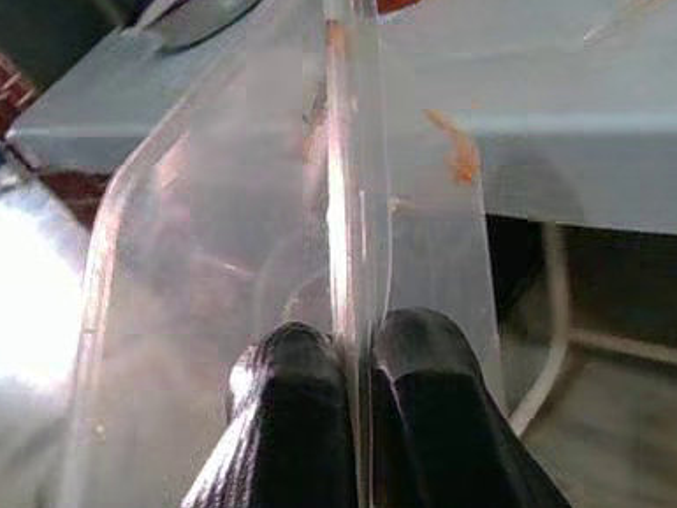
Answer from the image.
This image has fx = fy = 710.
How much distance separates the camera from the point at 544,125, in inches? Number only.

7.4

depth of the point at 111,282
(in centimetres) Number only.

17.7

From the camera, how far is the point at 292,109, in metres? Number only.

0.164

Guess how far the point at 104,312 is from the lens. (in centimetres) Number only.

17.4

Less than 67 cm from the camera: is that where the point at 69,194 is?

no

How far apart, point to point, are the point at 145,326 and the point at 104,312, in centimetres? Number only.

1.1

